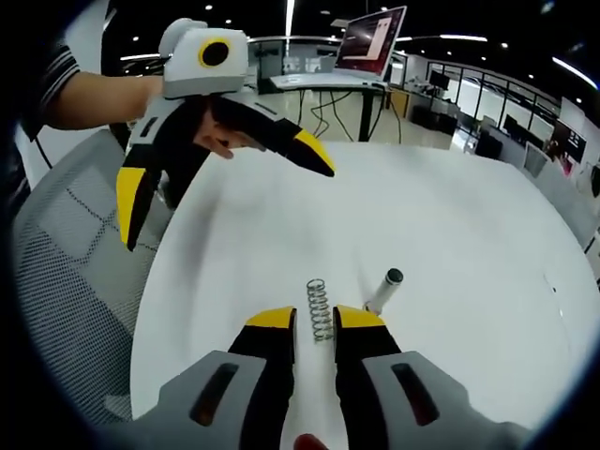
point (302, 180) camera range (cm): 30
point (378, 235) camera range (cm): 21
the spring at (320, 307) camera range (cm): 15
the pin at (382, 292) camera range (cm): 12
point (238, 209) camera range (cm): 25
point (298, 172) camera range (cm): 32
